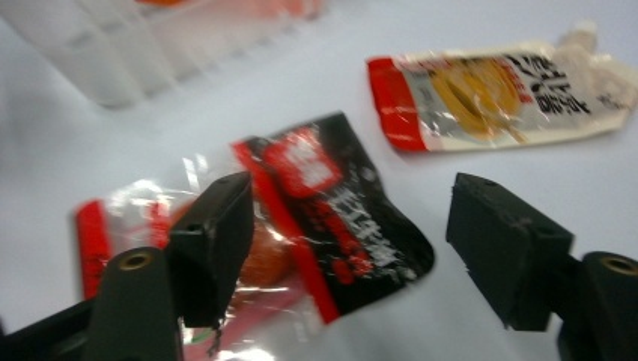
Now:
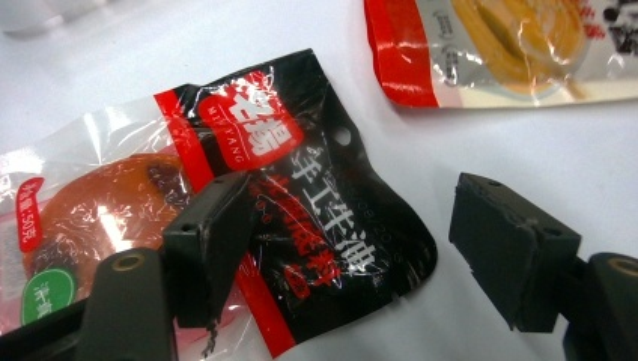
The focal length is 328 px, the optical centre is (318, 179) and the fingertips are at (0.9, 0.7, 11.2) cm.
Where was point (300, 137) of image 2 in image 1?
[338, 174]
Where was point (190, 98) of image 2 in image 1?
[256, 146]
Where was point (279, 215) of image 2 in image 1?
[327, 227]
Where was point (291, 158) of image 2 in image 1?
[333, 189]
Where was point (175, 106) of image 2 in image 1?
[245, 151]
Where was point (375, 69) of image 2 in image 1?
[381, 126]
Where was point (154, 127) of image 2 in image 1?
[232, 167]
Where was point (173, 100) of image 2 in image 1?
[244, 147]
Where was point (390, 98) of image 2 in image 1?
[393, 145]
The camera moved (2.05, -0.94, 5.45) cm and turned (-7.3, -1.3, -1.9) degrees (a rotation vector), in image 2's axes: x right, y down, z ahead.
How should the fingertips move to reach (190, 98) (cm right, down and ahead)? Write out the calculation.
Match in image 1: (256, 146)
Lens distortion: small
Without the rotation = (256, 146) rotated by (7.3, 1.3, 1.9) degrees = (264, 101)
Parallax in x = 264 - 190 = 74 px
Pixels from centre = 264 - 318 = -54 px
Depth = (focal length * move right - pixels from centre * move ahead) / parallax = (328 * 2.05 - (-54) * 5.45) / 74 = (672.4 - (-294.3)) / 74 = 966.7 / 74 = 13.1 cm
Right of the camera = (x - centre x) * depth / focal length = (190 - 318) * 13.1 / 328 = -5.1 cm
Down from the camera = (y - centre y) * depth / focal length = (98 - 179) * 13.1 / 328 = -3.2 cm
From the fingertips = (right, down, depth) - fingertips = (-5.1, -3.2, 13.1) - (0.9, 0.7, 11.2) = (-6.0, -3.9, 1.9) cm
Would the fingertips close on that exact spot? no
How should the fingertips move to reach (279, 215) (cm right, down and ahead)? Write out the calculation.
Match in image 1: (327, 227)
Lens distortion: small
Without the rotation = (327, 227) rotated by (7.3, 1.3, 1.9) degrees = (333, 185)
Parallax in x = 333 - 279 = 54 px
Pixels from centre = 333 - 318 = 15 px
Depth = (focal length * move right - pixels from centre * move ahead) / parallax = (328 * 2.05 - 15 * 5.45) / 54 = (672.4 - 81.75) / 54 = 590.65 / 54 = 10.9 cm
Right of the camera = (x - centre x) * depth / focal length = (279 - 318) * 10.9 / 328 = -1.3 cm
Down from the camera = (y - centre y) * depth / focal length = (215 - 179) * 10.9 / 328 = 1.2 cm
From the fingertips = (right, down, depth) - fingertips = (-1.3, 1.2, 10.9) - (0.9, 0.7, 11.2) = (-2.2, 0.5, -0.3) cm
Would the fingertips close on that exact spot? maybe
